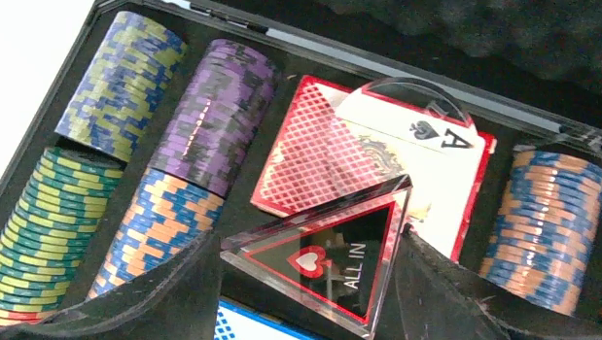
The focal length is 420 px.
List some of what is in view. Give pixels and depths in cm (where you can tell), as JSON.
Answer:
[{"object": "clear round button", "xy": [410, 101]}, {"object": "dark triangular marker", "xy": [336, 261], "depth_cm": 13.2}, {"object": "red-patterned deck", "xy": [303, 141], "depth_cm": 18.7}]

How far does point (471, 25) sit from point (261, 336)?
16.1cm

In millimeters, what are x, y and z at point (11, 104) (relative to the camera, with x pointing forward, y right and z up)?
(271, -185, 42)

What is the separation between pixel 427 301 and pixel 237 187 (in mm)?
122

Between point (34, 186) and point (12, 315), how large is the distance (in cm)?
5.5

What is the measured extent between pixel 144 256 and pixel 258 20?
0.403 ft

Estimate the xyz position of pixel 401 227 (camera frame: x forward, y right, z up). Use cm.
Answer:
(13.6, 3.3, -1.9)

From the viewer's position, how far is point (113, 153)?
193mm

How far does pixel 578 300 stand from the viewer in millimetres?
167

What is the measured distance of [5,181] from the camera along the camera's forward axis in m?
0.204

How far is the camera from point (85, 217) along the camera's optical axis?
18.8cm

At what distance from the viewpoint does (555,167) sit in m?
0.169

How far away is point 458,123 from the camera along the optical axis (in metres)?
0.176

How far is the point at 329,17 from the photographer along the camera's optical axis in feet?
0.666

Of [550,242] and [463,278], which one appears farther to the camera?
[550,242]

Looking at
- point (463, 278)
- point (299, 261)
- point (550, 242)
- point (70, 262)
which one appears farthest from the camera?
point (70, 262)

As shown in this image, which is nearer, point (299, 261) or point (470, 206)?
point (299, 261)

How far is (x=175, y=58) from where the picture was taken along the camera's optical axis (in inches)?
8.22
